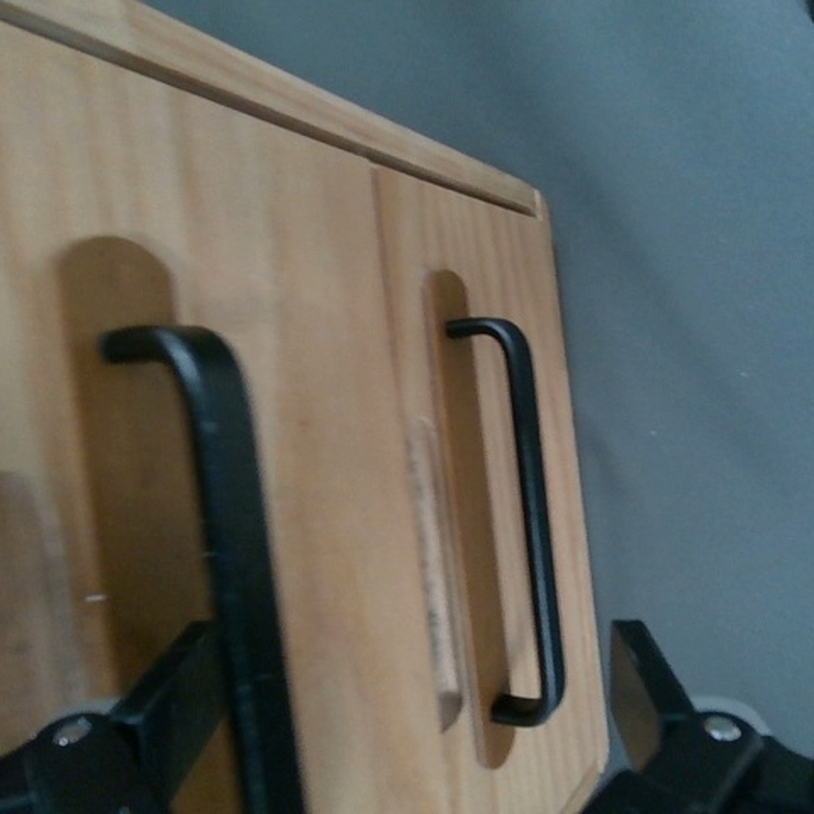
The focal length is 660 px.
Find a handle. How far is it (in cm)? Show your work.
Position in the image: (200, 360)
Edge pixels: (160, 327), (298, 769)
Size in pixels = √((298 − 160)² + (769 − 327)²) = 463 px
Real size ≈ 9.9 cm
Distance from the camera = focal length × real size / size in pixels = 660 × 9.9 / 463 = 14.1 cm
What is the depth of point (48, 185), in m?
0.139
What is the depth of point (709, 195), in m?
0.327
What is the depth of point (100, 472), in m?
0.142
